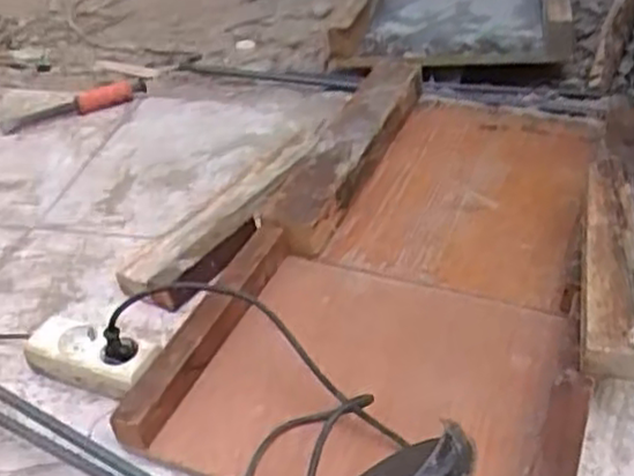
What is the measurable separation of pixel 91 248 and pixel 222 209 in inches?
6.99

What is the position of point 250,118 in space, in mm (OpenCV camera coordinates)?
(-107, -191, 1271)

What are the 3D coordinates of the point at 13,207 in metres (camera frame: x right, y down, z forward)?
(-0.432, -0.044, 1.139)

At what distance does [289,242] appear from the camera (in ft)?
3.068

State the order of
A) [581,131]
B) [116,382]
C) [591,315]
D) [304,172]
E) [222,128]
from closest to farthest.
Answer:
1. [591,315]
2. [116,382]
3. [304,172]
4. [581,131]
5. [222,128]

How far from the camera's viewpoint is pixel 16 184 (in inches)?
47.68

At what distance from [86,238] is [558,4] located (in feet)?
2.912

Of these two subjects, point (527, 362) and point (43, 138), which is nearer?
point (527, 362)

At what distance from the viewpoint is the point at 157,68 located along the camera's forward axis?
1.625 meters

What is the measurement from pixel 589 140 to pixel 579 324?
1.313 ft

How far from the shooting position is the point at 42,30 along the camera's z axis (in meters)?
1.823

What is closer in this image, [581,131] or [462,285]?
[462,285]

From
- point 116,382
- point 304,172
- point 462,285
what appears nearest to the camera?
point 116,382

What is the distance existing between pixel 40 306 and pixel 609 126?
2.571 ft

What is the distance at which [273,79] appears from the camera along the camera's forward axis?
139.5 cm

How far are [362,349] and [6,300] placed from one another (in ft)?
1.438

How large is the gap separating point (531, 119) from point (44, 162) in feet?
2.488

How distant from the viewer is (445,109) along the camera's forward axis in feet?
3.962

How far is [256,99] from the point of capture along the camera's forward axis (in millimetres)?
1349

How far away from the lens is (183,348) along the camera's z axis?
0.788 meters

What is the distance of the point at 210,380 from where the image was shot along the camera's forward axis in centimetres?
79.7

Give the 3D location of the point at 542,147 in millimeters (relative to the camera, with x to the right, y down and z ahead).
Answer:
(317, -128, 1106)

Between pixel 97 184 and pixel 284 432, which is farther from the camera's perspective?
pixel 97 184
